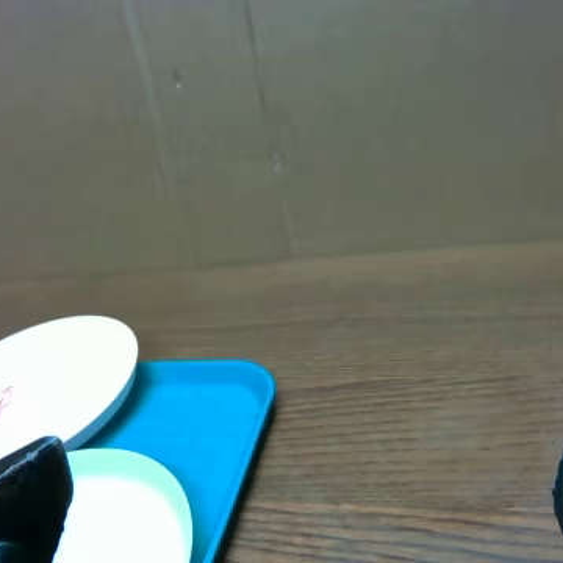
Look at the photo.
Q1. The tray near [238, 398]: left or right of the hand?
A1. left

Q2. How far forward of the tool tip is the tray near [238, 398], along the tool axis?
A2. 25.5 centimeters

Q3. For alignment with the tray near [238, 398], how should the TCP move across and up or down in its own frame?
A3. 5.8 centimeters to the left, 18.1 centimeters down

